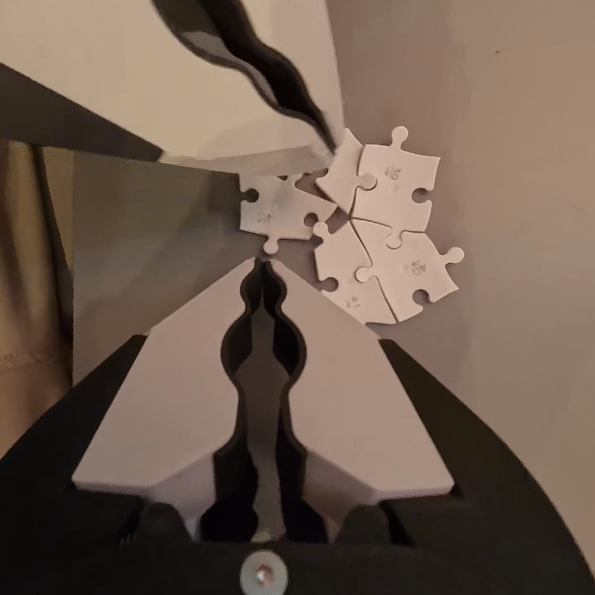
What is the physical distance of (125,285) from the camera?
16.2 cm

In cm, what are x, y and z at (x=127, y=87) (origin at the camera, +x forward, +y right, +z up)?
(7.9, -3.5, 4.3)

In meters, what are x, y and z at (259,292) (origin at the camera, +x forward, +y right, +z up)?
(0.127, -0.013, 0.002)

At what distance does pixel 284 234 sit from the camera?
15.5 cm

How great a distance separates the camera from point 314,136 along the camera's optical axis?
0.109 metres

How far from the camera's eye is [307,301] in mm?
109

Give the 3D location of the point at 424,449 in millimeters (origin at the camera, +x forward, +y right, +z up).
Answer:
(72, 21, -27)

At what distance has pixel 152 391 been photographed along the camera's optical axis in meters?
0.078

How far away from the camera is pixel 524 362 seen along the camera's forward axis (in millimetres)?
147

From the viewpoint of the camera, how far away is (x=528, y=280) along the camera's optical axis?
148 millimetres

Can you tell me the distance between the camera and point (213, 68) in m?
0.087

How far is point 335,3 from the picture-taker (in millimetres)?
155
